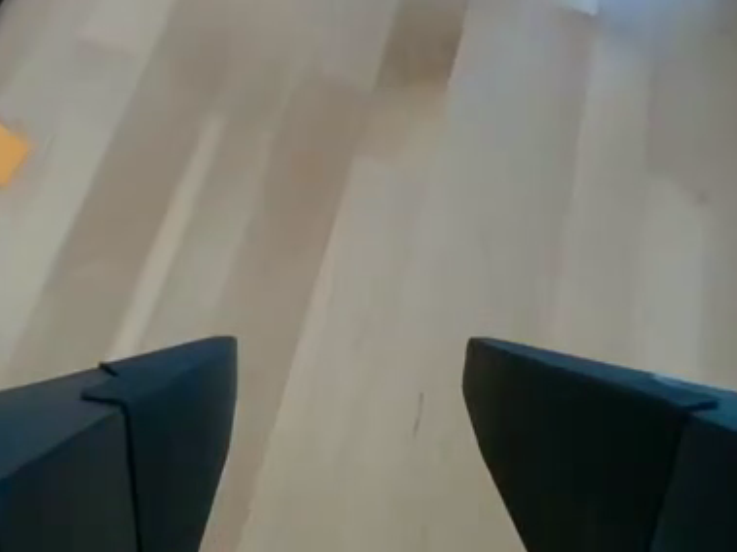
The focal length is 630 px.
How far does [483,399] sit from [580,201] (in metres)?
0.349

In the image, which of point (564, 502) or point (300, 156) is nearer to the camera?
point (564, 502)

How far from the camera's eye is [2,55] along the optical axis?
0.370m

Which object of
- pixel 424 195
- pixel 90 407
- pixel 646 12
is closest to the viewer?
pixel 90 407

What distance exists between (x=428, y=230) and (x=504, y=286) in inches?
2.25

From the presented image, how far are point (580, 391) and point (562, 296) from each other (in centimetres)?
33.3

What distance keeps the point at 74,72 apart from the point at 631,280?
1.233 feet

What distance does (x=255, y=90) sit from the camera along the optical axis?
40.0cm

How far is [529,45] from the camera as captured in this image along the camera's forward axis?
0.458 m

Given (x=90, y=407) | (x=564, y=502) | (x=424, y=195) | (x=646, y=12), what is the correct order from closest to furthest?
(x=90, y=407), (x=564, y=502), (x=424, y=195), (x=646, y=12)

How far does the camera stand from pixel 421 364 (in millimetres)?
369

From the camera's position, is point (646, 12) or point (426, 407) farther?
point (646, 12)

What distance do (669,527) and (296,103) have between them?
1.219 feet

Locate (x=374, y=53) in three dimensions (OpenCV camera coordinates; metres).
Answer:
(0.003, -0.152, 0.428)

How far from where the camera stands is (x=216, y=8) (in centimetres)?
41.3

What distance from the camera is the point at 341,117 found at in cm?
40.8

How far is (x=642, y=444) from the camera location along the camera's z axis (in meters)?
0.071

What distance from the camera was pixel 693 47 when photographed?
49.0cm

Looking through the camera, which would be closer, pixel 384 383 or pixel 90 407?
pixel 90 407

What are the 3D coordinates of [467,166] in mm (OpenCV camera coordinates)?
(63, -71, 416)

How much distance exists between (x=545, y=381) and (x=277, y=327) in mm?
279

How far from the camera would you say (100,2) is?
39.6 cm

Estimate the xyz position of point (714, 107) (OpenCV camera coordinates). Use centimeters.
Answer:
(24.6, -12.1, 47.6)
